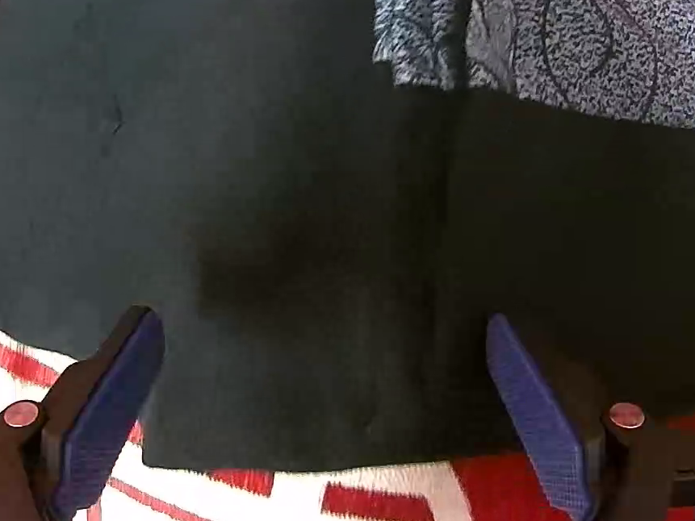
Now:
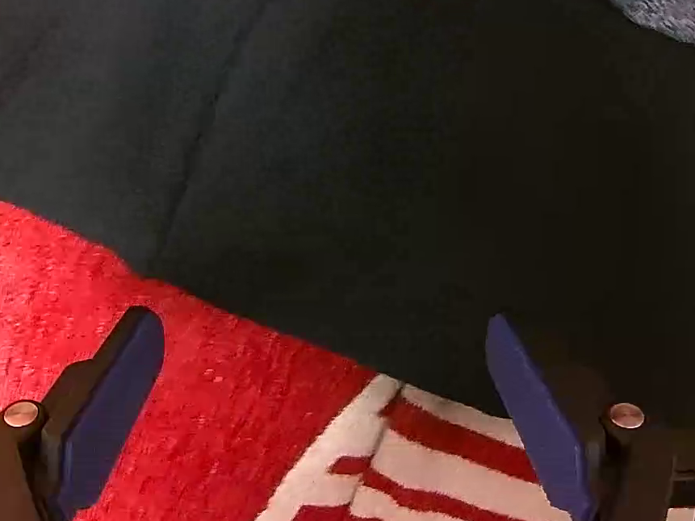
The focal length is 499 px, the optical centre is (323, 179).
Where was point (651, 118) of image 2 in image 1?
[162, 43]
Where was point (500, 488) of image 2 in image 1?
hidden
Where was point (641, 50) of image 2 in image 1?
out of view
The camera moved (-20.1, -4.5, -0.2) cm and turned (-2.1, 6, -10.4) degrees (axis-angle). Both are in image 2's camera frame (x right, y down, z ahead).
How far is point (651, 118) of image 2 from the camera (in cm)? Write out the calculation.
Match in image 1: (162, 43)
Lens distortion: too large to triangulate
Depth ~ 17.0 cm
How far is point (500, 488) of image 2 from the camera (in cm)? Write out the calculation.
Match in image 1: hidden, so can't triangulate
Depth ~ 16.2 cm
